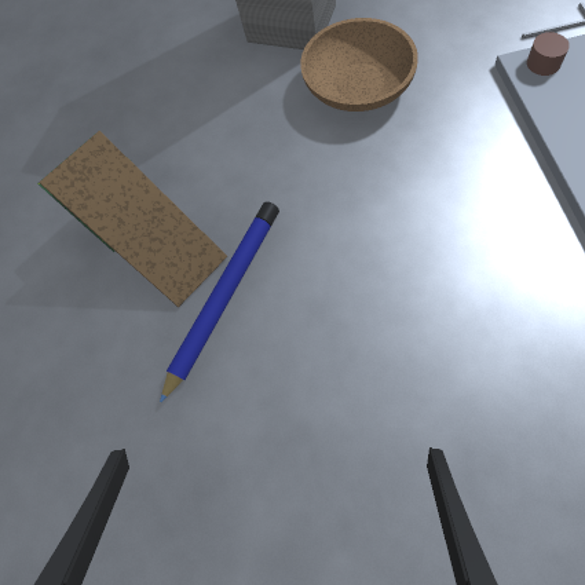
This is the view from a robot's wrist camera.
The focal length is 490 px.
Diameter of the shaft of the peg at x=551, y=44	0.9 inches
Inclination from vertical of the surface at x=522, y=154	90 deg
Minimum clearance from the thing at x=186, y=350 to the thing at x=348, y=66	3.3 inches
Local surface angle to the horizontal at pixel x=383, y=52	34 deg
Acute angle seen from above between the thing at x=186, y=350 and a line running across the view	64 deg
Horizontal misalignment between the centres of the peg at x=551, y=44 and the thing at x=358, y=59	5.3 inches
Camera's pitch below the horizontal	67 deg
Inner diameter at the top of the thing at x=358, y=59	3.1 inches
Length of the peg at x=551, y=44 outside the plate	0.7 inches
